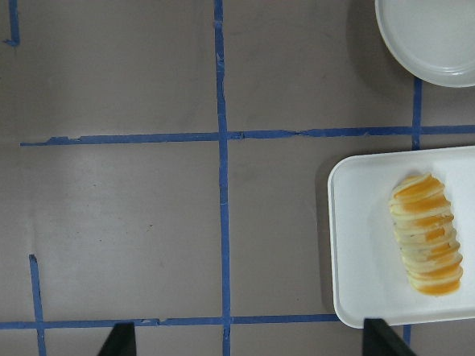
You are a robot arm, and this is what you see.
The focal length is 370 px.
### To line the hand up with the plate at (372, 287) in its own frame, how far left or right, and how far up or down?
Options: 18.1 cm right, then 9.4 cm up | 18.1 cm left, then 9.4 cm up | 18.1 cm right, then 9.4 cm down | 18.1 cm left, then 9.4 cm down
18.1 cm right, then 9.4 cm down

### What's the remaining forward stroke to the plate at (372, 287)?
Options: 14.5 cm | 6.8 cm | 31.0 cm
31.0 cm

